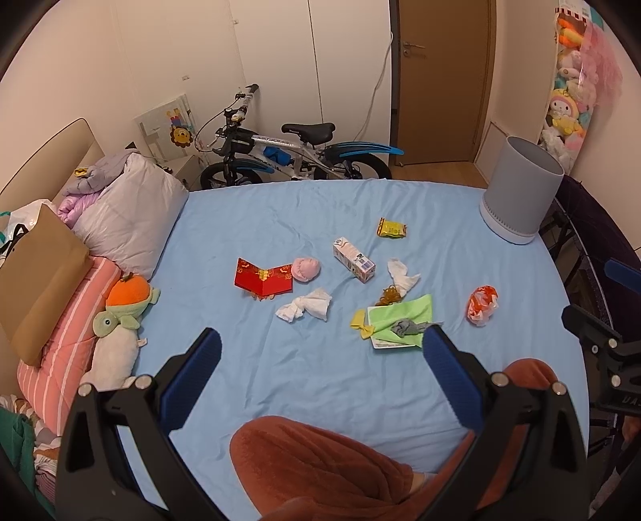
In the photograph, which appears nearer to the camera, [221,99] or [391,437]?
[391,437]

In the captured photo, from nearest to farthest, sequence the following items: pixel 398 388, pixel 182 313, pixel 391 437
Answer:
pixel 391 437 < pixel 398 388 < pixel 182 313

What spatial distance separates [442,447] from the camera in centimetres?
35.0

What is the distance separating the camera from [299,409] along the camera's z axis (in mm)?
437

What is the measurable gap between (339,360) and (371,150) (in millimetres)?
955

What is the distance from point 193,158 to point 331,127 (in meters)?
0.920

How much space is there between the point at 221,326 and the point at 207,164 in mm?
1316

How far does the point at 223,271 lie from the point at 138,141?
135.2cm

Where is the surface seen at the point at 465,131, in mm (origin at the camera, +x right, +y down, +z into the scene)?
(1224, -1101, 1601)

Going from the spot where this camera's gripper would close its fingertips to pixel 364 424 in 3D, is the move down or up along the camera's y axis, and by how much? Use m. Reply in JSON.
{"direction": "down", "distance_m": 0.287}

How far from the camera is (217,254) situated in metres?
0.728

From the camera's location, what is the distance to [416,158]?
5.873 feet

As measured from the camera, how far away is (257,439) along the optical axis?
0.977 ft

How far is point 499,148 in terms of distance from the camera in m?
1.420

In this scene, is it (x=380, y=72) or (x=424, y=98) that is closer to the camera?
(x=380, y=72)

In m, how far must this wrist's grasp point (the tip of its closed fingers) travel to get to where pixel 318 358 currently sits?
0.412

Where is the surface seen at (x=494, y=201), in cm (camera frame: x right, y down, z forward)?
(55.9, -19.4, 63.1)

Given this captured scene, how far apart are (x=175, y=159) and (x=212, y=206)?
869mm

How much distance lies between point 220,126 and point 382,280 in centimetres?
135.8

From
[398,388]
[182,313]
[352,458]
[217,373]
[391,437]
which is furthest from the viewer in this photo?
[182,313]

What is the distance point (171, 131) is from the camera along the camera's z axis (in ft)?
3.950

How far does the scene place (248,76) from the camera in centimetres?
102.6

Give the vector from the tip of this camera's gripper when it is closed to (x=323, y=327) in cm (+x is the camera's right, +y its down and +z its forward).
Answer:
(0.8, 11.3, 41.9)

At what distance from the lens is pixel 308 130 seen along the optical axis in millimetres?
1014

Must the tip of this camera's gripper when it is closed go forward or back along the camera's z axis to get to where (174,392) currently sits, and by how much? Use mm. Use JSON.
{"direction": "back", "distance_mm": 60}

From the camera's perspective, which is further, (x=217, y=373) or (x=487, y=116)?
(x=487, y=116)

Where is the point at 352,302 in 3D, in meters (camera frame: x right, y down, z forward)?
(0.076, 0.097, 0.581)
